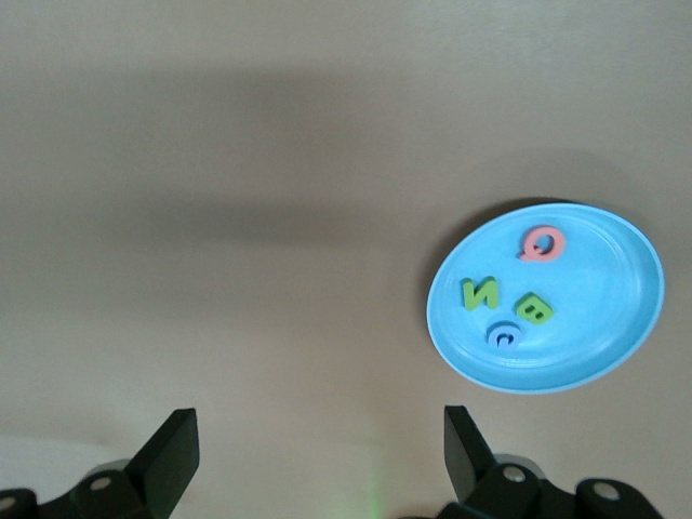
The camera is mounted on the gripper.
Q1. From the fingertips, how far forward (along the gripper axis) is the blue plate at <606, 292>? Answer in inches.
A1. 8.4 inches

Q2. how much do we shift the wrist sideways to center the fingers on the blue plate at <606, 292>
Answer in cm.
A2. right 24.7 centimeters

